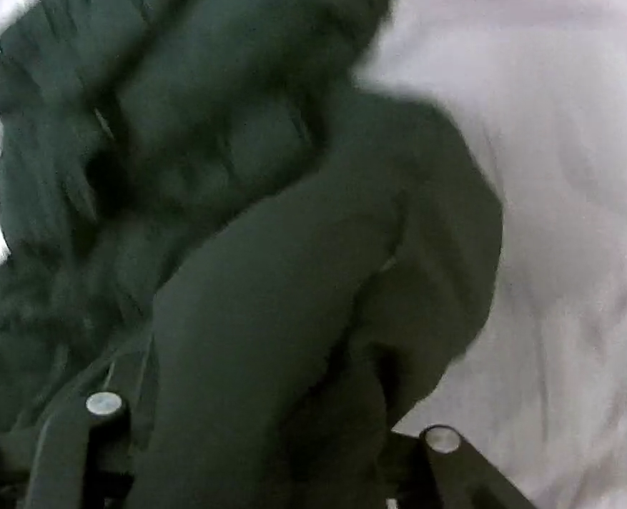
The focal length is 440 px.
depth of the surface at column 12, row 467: 5.9 cm
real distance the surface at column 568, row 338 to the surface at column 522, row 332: 2.6 cm
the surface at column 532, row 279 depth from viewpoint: 20.4 cm
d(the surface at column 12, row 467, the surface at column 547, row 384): 22.6 cm
